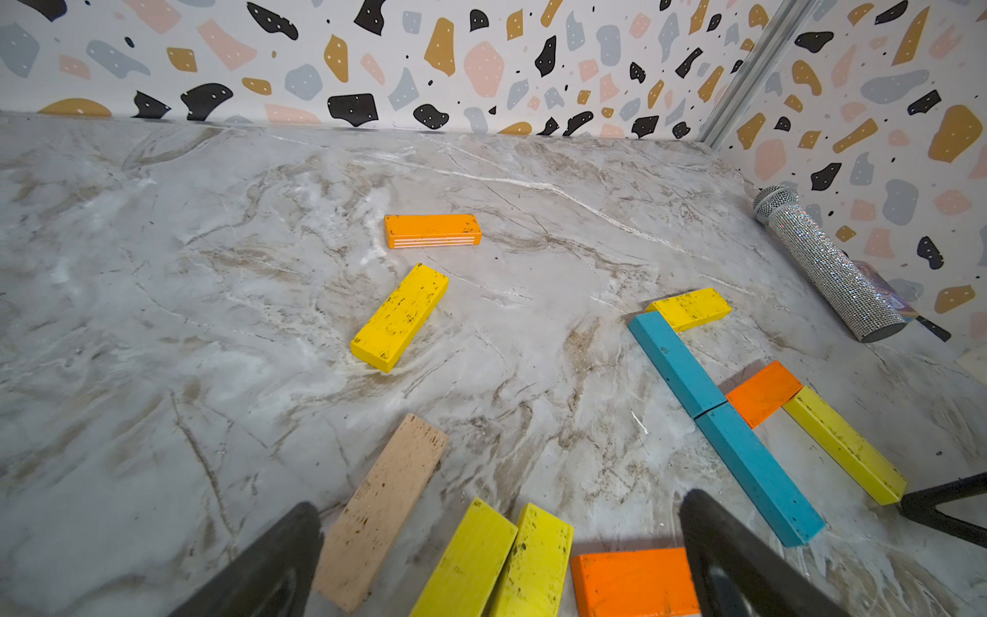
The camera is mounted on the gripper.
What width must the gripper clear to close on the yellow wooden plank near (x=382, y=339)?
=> It's about 0.032 m across.
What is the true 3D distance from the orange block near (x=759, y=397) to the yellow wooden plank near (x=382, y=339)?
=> The distance is about 0.303 m.
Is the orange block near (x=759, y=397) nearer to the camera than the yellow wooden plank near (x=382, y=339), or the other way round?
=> The yellow wooden plank, it seems.
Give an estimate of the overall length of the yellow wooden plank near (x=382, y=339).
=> Best guess, 0.088 m.
